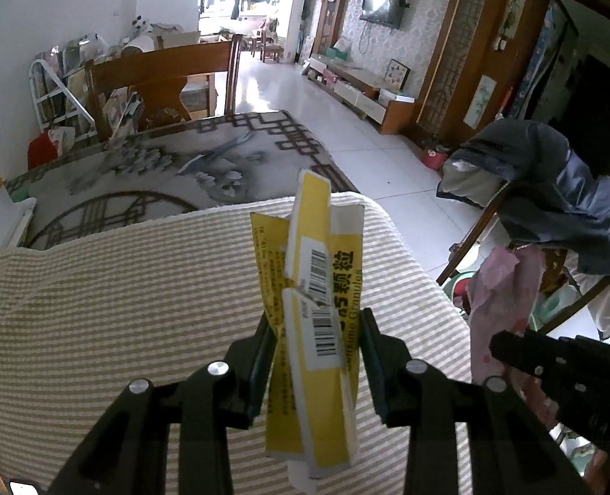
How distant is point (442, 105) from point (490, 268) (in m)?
2.466

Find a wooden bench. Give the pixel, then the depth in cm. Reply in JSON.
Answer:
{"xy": [161, 84], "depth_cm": 52.1}

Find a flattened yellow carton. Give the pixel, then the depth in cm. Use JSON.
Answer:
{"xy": [316, 306], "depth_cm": 9.2}

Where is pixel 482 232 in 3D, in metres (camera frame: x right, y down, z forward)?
(0.462, -0.039, 0.606)

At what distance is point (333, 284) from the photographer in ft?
0.339

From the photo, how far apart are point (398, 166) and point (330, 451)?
86.37 inches

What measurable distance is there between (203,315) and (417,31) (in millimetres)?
2979

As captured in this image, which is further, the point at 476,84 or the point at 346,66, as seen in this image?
the point at 346,66

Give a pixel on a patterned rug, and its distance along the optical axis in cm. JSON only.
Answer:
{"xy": [179, 168], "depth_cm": 44.8}

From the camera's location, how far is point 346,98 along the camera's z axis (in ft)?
8.773

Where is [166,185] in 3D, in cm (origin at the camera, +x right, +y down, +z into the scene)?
(-23.6, -10.5, 41.4)

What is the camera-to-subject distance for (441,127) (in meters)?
2.029

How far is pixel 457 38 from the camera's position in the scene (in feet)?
4.947

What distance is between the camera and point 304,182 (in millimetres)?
113

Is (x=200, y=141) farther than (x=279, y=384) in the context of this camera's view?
Yes

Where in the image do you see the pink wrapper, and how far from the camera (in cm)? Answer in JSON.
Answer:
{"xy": [498, 306], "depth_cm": 13.4}

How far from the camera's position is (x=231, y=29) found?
12.410 ft

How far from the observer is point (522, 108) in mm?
1536

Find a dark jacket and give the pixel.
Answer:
[556, 190]

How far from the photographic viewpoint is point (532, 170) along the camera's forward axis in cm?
43.6

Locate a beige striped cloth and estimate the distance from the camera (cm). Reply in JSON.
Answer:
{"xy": [120, 306], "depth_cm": 26.5}

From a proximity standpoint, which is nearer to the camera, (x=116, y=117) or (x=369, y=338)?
(x=369, y=338)

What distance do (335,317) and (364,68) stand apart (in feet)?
11.610
